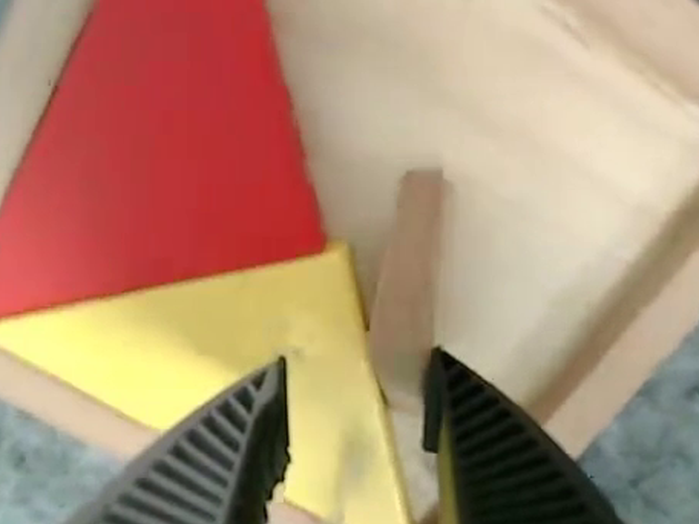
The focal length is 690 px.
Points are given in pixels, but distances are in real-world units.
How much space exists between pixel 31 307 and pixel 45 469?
0.04 m

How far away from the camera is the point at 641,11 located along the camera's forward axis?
99mm

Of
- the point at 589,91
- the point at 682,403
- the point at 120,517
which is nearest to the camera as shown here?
the point at 120,517

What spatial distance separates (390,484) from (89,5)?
0.10 m

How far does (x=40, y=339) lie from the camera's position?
0.407 feet

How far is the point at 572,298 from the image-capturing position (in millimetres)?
121

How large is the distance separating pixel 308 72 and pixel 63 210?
0.05m

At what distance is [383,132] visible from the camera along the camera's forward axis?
112 millimetres

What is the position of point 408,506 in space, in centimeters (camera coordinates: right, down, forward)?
(1.2, 4.9, 13.7)

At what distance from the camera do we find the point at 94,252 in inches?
4.61

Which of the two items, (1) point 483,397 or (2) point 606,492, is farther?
(2) point 606,492

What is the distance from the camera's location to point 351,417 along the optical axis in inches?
4.99

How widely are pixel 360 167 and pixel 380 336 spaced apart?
28 mm

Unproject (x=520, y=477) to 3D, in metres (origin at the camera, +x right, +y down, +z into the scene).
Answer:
(0.023, 0.029, 0.090)

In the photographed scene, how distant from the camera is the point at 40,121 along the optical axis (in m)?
0.11

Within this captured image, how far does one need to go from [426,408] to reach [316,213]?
36mm

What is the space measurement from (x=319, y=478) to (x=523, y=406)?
1.63 inches

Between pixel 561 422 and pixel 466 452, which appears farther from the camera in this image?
pixel 561 422

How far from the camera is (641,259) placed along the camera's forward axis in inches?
4.63

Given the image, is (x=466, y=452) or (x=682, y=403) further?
(x=682, y=403)

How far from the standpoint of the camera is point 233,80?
0.11 m

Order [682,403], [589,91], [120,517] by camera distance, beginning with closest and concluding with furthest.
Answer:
[120,517]
[589,91]
[682,403]

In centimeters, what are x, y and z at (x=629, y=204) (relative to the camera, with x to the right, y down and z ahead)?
(4.6, -1.0, 11.4)
